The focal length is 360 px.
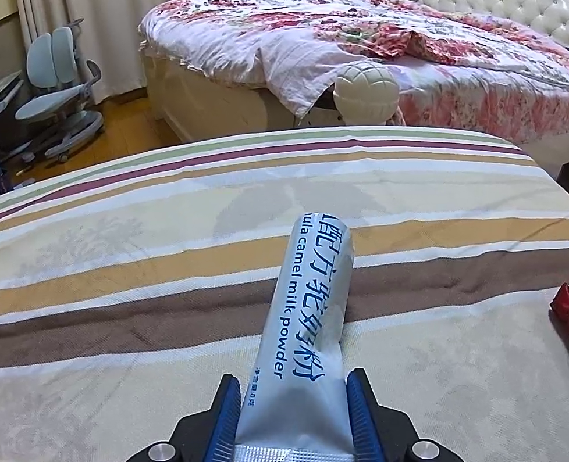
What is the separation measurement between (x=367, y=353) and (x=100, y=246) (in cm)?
16.0

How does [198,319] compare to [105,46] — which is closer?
[198,319]

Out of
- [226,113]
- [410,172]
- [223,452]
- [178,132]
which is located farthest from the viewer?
[178,132]

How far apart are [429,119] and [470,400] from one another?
0.570m

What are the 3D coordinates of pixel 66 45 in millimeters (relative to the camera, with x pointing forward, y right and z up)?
(1637, -1283, 1183)

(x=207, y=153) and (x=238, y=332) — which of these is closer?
(x=238, y=332)

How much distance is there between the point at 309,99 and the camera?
514mm

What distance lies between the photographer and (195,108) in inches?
49.55

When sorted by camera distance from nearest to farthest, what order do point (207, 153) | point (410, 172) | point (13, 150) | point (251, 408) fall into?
1. point (251, 408)
2. point (410, 172)
3. point (207, 153)
4. point (13, 150)

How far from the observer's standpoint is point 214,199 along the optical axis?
0.720ft

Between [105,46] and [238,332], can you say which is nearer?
[238,332]

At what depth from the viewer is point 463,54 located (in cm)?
65.4

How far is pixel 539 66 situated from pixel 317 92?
840 mm

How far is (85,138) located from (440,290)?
217.3 cm

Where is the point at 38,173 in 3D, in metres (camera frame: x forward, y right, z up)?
(1.683, -1.396, 0.397)

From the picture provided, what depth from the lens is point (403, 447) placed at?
68mm

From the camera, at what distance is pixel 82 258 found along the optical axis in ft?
0.611

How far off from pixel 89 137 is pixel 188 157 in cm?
201.3

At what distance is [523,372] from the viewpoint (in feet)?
0.391

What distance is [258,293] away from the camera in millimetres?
159

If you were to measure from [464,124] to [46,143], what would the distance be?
2.236 metres

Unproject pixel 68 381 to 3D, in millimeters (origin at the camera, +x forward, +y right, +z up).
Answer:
(125, -96, -61)

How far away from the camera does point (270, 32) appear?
2.012ft
